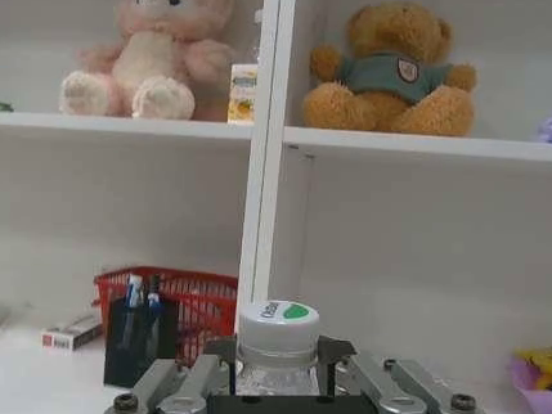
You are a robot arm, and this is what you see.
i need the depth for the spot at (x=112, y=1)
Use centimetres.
91.0 cm
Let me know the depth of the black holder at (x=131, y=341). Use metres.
0.617 m
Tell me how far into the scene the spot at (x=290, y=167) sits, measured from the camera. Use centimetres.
66.4 cm
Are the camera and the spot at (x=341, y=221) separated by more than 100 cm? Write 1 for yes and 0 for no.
0
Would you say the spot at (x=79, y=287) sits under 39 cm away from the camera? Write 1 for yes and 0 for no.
0
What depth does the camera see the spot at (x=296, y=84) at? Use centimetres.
65.0 cm
